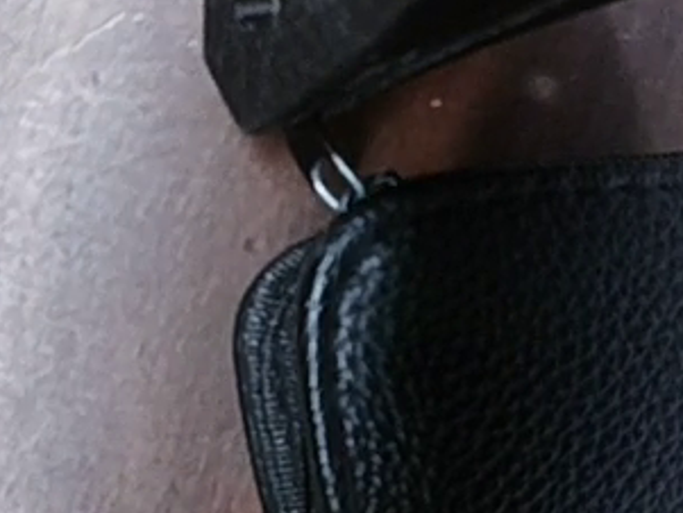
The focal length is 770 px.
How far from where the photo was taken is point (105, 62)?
0.342 feet

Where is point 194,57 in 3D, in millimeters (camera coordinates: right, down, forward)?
(-21, -28, 106)

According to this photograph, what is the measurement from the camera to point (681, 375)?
0.279ft

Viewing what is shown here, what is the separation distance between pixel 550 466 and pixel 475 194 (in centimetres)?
3.1

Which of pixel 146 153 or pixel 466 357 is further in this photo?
pixel 146 153

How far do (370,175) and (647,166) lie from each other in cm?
3.9

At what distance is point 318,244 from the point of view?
0.08 m

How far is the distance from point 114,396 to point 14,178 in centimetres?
3.3

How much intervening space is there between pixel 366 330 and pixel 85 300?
4.5 centimetres

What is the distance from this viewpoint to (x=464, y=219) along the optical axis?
0.268 ft

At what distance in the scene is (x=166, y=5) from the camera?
10.5 centimetres

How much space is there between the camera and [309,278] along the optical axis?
0.267ft

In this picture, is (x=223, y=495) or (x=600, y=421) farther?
(x=223, y=495)

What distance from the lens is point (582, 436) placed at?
0.269 ft

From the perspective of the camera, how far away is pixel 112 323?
10.3 centimetres

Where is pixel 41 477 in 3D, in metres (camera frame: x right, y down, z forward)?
(-0.043, 0.030, 0.101)

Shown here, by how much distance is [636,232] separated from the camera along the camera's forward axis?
0.09m

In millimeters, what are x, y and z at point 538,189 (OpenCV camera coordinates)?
(22, -8, 84)

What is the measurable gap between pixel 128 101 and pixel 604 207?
2.57 inches

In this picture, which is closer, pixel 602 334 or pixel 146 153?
pixel 602 334

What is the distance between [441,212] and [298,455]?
0.03m
